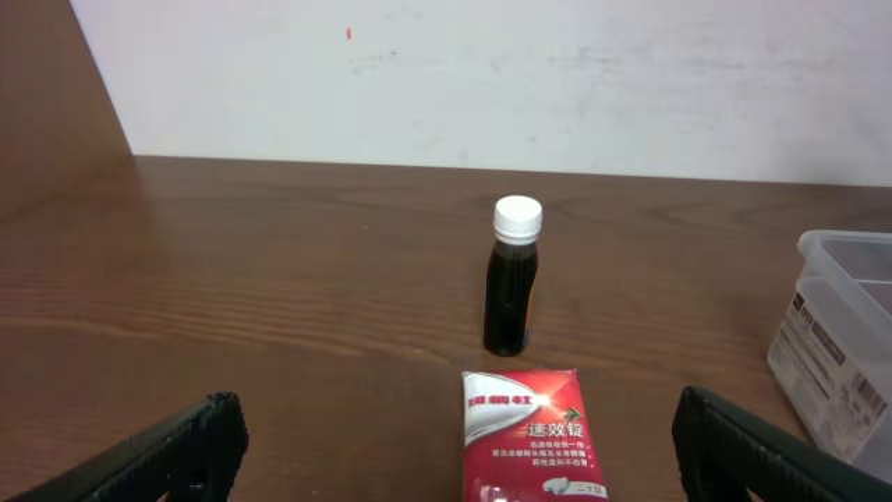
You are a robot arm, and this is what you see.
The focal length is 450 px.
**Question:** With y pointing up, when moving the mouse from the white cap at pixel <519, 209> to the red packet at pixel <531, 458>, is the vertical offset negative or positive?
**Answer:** Negative

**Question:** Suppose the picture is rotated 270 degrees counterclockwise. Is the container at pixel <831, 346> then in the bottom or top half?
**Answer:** Bottom

